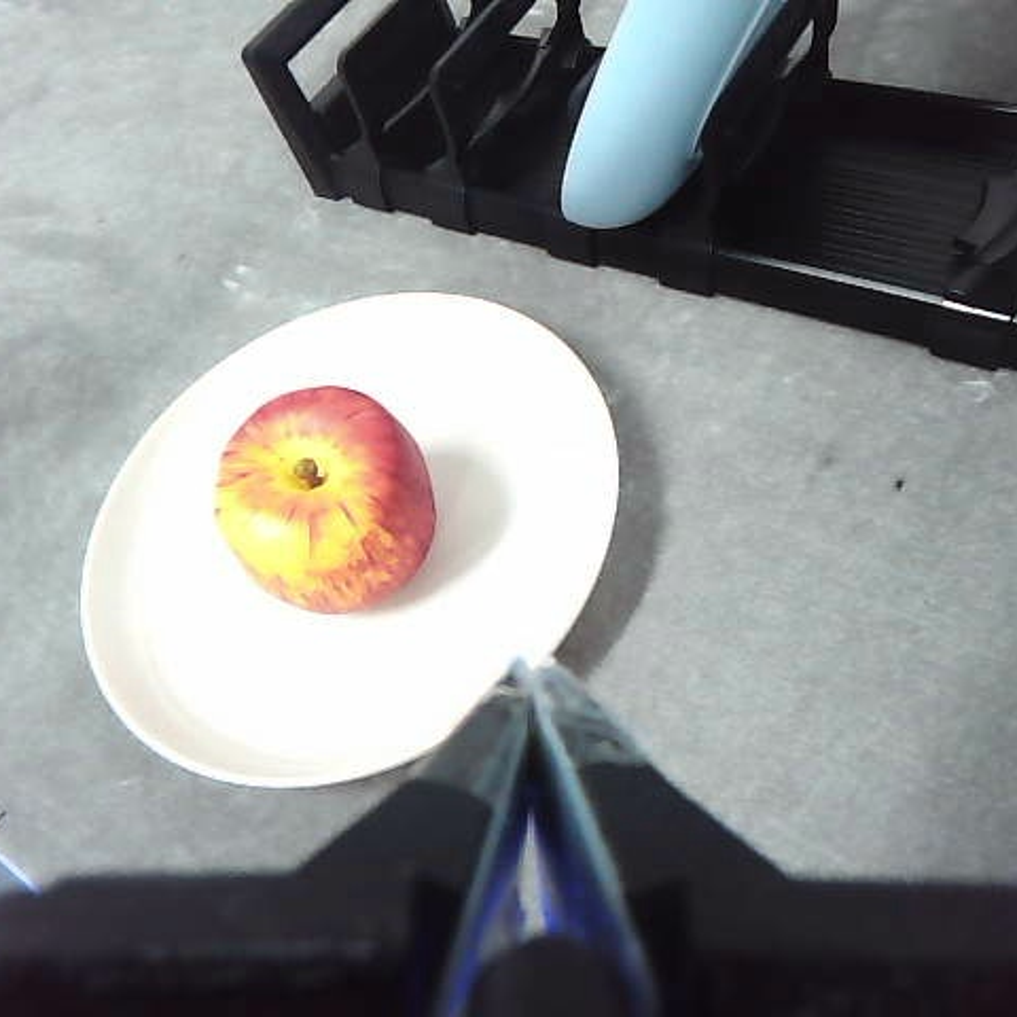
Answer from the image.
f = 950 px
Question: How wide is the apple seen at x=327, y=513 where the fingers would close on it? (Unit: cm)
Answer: 7.2 cm

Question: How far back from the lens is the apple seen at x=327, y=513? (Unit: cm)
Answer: 28.8 cm

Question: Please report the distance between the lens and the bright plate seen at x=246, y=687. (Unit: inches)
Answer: 12.9 in

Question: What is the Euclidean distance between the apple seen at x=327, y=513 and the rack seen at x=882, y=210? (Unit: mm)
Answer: 248 mm

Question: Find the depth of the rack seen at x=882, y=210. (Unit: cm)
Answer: 37.7 cm

